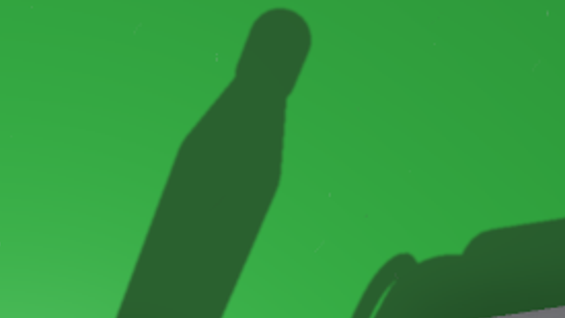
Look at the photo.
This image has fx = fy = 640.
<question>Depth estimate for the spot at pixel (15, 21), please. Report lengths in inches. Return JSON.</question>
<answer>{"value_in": 13.7}</answer>
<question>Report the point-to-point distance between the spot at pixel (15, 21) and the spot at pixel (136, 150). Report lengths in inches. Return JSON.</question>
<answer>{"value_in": 3.9}</answer>
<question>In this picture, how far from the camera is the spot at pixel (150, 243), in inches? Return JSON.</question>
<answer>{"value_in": 14.1}</answer>
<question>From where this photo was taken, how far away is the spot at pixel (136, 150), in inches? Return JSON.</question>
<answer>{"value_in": 14.2}</answer>
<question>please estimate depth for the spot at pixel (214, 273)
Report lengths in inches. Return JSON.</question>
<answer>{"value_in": 14.4}</answer>
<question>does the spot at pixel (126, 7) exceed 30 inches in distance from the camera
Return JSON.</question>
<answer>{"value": false}</answer>
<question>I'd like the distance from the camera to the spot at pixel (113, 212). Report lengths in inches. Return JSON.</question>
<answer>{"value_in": 14.0}</answer>
